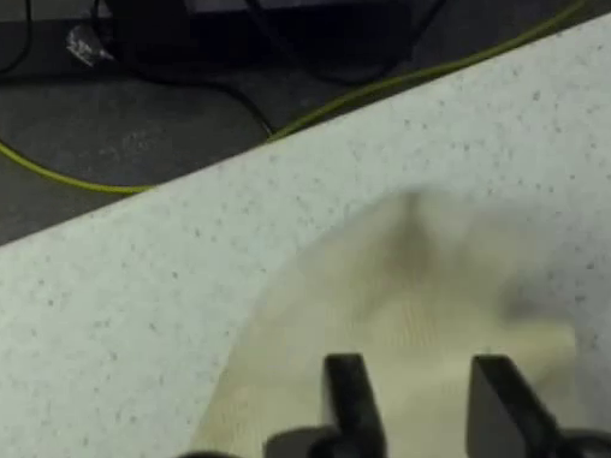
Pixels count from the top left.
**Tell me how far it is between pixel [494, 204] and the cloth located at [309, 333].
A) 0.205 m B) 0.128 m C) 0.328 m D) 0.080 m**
D

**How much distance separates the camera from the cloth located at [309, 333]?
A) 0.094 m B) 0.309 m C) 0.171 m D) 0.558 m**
B

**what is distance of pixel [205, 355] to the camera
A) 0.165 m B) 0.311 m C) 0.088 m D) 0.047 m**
B

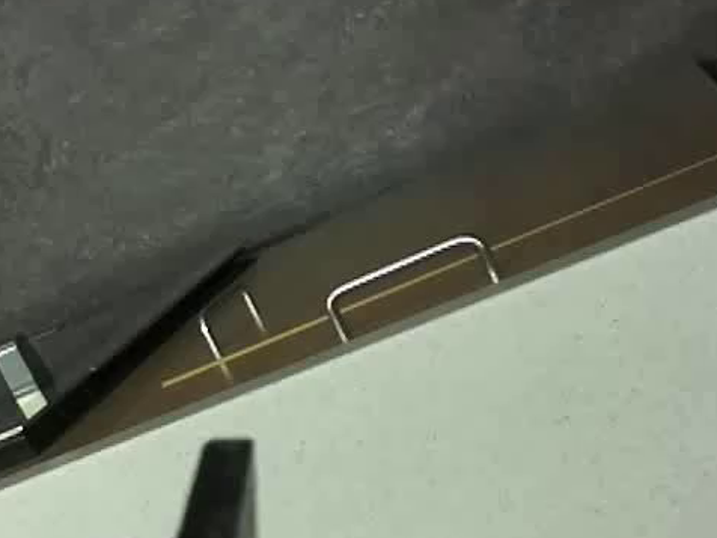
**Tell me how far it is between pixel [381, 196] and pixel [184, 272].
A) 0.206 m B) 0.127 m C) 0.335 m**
C

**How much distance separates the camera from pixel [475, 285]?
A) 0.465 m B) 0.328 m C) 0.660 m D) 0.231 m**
C

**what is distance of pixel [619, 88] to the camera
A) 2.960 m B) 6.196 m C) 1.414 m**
C

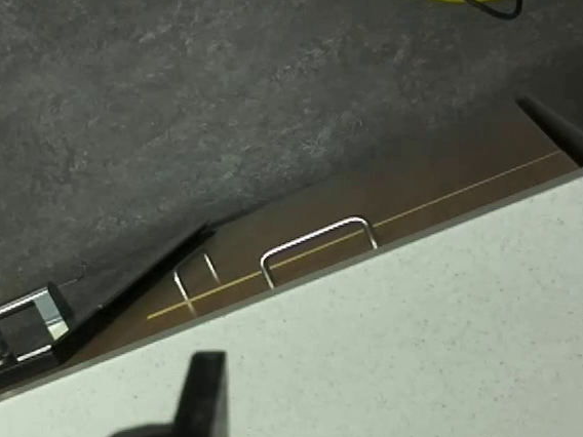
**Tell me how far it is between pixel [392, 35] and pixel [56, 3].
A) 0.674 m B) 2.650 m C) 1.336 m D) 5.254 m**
A

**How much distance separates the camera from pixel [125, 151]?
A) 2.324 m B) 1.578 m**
B

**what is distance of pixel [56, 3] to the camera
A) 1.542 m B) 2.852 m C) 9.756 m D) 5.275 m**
A

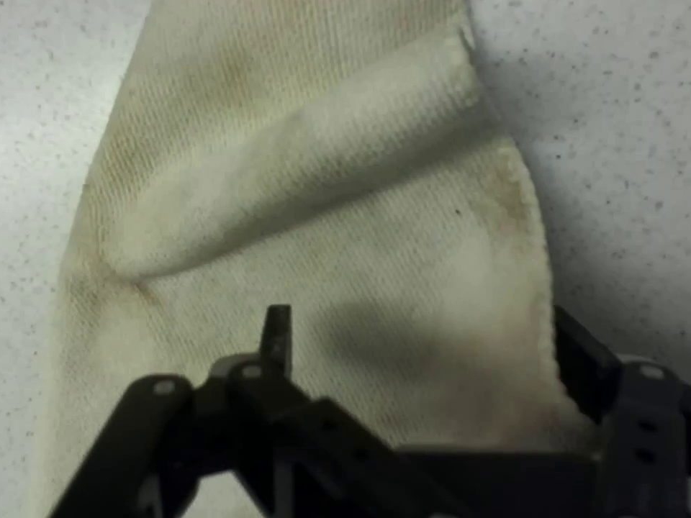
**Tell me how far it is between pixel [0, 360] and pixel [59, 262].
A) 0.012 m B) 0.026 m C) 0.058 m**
C

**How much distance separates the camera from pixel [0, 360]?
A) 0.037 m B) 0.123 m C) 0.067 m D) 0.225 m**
D

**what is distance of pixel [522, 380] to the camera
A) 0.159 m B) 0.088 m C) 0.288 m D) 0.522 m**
A

